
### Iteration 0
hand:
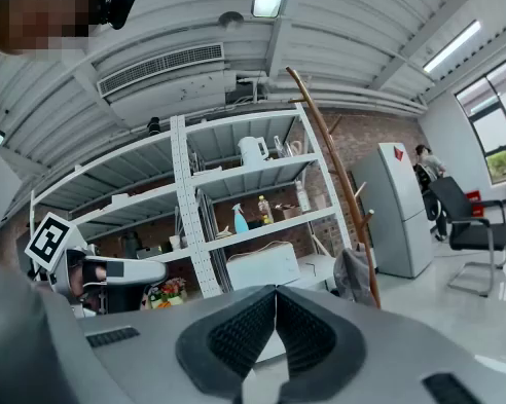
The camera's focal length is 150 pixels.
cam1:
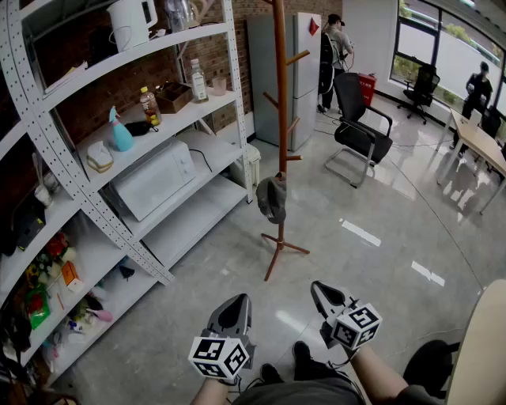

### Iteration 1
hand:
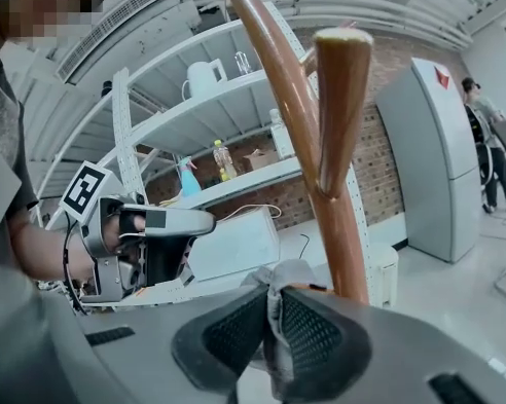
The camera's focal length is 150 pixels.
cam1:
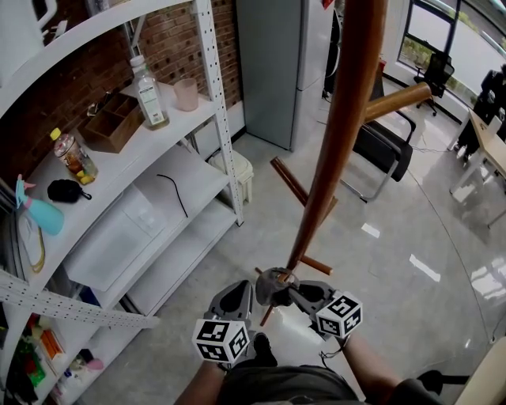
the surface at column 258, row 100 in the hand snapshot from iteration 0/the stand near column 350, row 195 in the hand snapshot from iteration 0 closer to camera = stand near column 350, row 195 in the hand snapshot from iteration 0
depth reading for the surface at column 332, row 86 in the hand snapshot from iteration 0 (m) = 1.53
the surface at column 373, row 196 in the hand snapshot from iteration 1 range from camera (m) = 1.11
